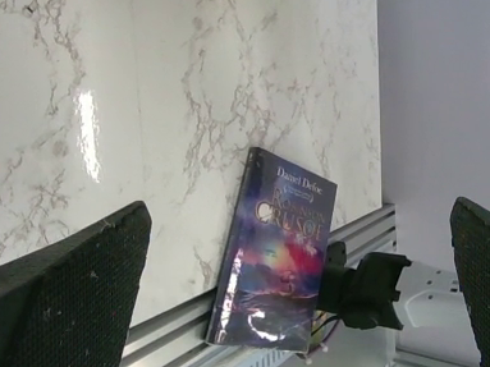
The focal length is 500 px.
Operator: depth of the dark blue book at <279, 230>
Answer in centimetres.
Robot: Around 59.0 cm.
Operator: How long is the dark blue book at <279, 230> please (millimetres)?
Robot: Around 213 mm.
